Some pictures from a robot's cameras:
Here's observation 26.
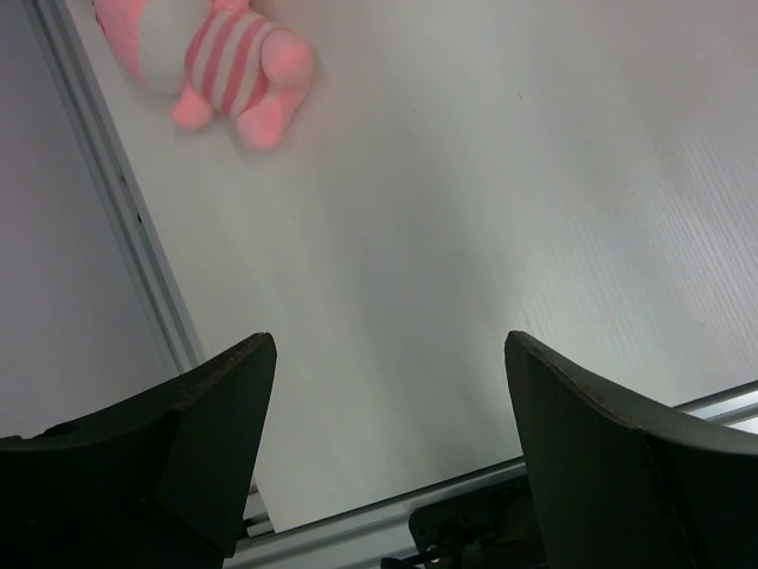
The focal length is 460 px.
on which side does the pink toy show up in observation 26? left
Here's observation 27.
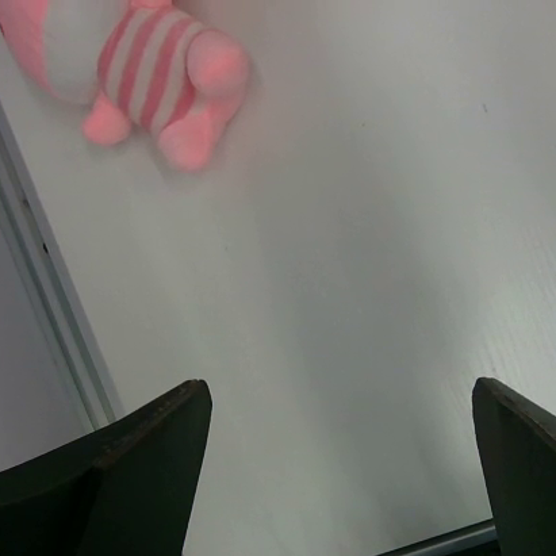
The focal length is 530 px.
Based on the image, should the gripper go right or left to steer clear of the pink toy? right
